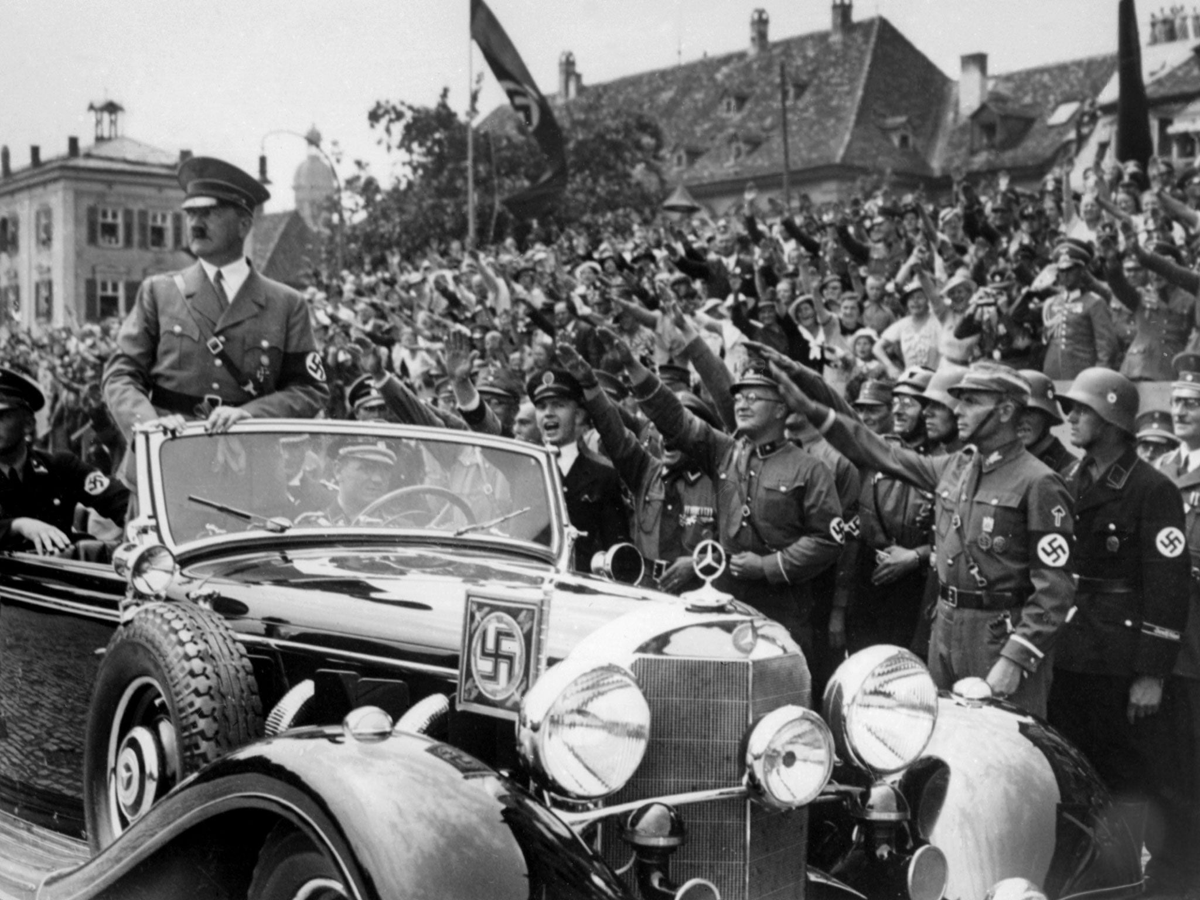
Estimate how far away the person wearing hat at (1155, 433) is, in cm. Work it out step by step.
Edge pixels: (1155, 408), (1155, 464)
Physical span: about 25.9 cm
Span in the image = 464 - 408 = 56 px
Focal length: about 1450 px
Distance = focal length * physical span / span in the image = 1450 * 25.9 / 56 = 670.6 cm
